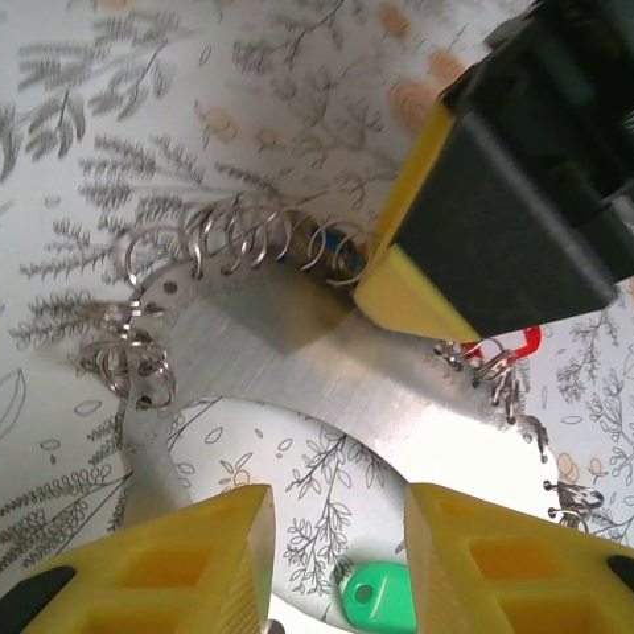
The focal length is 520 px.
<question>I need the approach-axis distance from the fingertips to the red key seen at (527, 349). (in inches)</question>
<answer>About 5.3 in.</answer>
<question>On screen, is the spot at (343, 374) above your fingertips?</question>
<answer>Yes.</answer>
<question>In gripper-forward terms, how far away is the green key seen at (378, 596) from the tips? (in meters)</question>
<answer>About 0.037 m.</answer>
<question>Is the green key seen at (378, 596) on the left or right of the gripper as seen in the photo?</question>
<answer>My answer: right.</answer>
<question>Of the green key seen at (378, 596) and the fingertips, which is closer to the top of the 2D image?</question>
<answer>The fingertips are nearer the top of the 2D image than the green key seen at (378, 596).</answer>
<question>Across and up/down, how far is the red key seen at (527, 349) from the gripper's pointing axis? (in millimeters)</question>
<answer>The sideways and vertical offset from the gripper's axis to the red key seen at (527, 349) is 87 mm to the right and 43 mm down.</answer>
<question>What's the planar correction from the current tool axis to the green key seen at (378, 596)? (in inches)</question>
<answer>Go 0.5 in to the right and 3.0 in down.</answer>
